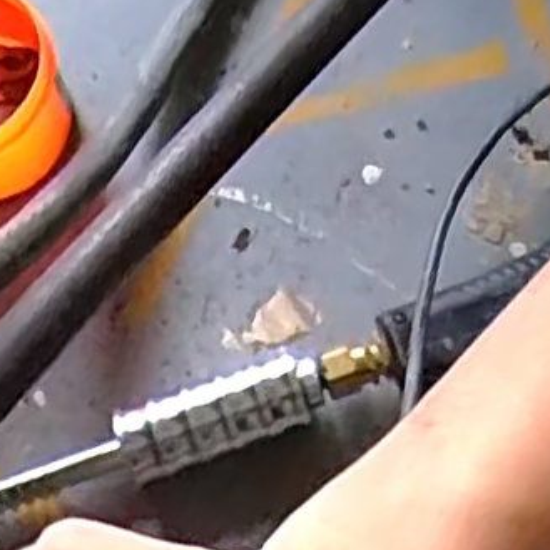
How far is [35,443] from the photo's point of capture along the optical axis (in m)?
0.603

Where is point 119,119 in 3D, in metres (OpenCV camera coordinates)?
(-0.086, -0.086, 0.592)

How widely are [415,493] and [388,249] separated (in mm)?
378

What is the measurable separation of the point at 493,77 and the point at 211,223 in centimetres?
19.7

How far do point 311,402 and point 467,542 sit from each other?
33.3 cm

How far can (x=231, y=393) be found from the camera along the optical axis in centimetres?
56.6

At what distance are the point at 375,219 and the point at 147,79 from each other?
0.156 meters

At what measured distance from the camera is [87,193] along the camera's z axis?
0.582m

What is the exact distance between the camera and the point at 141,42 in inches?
25.90

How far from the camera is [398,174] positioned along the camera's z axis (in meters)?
0.638

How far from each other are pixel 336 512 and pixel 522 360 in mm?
60

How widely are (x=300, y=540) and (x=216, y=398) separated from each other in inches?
12.05

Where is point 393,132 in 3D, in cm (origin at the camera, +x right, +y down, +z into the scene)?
(7.2, -8.6, 64.6)

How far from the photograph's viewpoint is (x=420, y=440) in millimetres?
269

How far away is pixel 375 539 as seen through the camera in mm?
252

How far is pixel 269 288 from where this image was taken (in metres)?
0.625

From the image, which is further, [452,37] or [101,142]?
[452,37]

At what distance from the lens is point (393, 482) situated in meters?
0.263

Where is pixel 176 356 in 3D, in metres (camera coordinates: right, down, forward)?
(-0.055, 0.045, 0.615)
